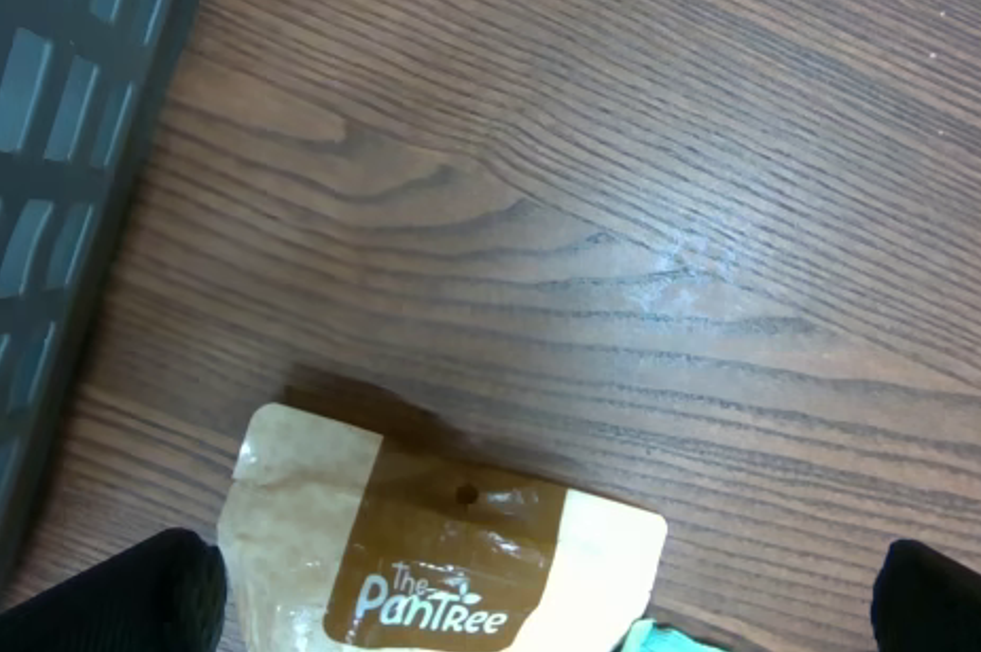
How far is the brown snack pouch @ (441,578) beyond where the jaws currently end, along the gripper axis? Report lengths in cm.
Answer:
9.7 cm
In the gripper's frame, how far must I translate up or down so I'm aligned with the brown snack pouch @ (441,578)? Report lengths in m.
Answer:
0.103 m down
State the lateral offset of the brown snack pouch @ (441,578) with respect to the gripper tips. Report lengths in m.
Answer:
0.032 m left
